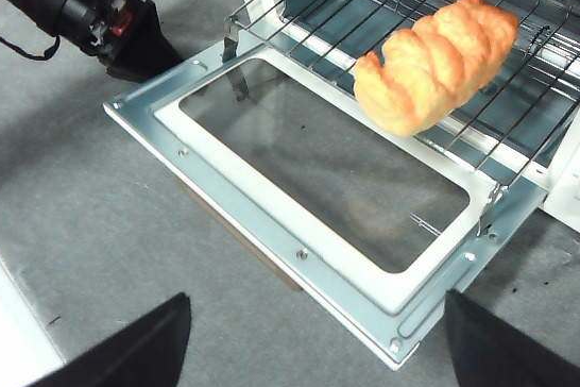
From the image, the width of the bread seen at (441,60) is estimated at 5.8 cm.
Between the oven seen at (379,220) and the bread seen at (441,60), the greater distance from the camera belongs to the oven.
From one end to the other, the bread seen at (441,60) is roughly 10.4 cm.
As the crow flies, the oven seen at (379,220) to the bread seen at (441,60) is 13.7 cm.
